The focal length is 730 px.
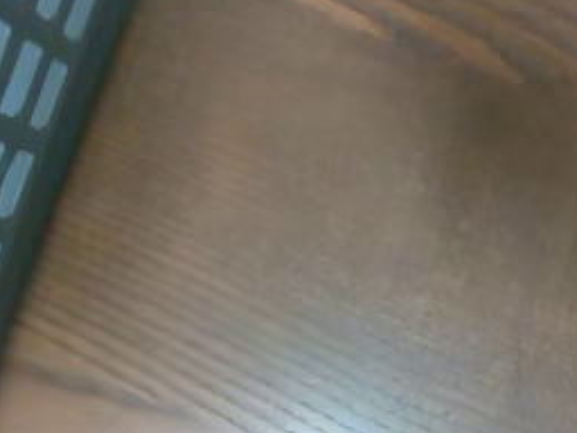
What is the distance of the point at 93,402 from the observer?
0.324m

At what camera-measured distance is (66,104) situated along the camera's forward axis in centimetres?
30.5

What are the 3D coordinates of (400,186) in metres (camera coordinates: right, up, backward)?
(0.047, 0.012, -0.305)

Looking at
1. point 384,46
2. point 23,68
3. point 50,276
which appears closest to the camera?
point 23,68

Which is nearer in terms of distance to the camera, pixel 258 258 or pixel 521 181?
pixel 521 181

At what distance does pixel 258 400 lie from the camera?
30.7cm

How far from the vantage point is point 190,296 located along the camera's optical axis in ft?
1.049

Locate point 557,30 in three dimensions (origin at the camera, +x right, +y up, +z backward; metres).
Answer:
(0.112, 0.077, -0.299)

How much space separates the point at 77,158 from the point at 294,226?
4.09 inches

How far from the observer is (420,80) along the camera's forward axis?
309 mm

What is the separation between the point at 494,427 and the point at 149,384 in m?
0.147

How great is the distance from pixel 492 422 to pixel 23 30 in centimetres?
22.4

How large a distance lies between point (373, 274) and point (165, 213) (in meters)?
0.095

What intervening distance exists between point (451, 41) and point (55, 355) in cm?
21.9

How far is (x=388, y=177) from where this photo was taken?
30.7 centimetres

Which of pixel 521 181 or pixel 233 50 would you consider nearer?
pixel 521 181

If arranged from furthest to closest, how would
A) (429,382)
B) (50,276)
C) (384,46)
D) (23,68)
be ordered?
(50,276) > (384,46) > (429,382) > (23,68)

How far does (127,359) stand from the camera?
0.323m

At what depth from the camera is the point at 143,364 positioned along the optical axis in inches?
12.62

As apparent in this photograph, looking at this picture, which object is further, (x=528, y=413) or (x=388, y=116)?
(x=388, y=116)

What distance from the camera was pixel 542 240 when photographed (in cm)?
28.9

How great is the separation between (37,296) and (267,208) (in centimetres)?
11.1

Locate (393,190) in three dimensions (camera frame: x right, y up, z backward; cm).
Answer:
(4.4, 1.1, -30.6)
